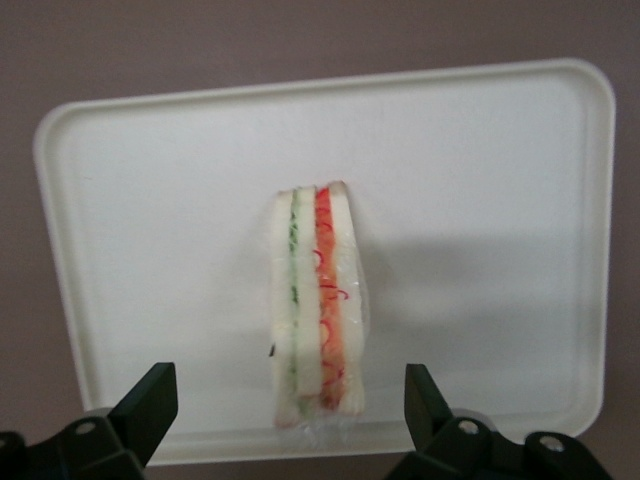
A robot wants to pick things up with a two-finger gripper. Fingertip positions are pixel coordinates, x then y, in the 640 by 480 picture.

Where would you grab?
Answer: [[253, 295], [379, 282]]

